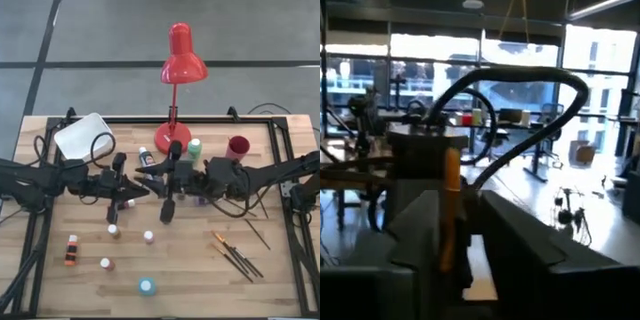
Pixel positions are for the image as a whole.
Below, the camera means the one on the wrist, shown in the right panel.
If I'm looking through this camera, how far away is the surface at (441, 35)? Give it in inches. The camera is 160.9 inches from the surface at (441, 35).
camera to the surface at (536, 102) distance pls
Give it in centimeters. Close to 472.3 centimeters.
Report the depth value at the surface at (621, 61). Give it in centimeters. I'd estimate 493.5 centimeters.
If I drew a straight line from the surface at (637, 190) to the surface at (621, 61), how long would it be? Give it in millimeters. approx 2447 millimeters
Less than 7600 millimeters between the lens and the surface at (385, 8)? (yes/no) yes
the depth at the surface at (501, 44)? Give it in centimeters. The depth is 440.2 centimeters.
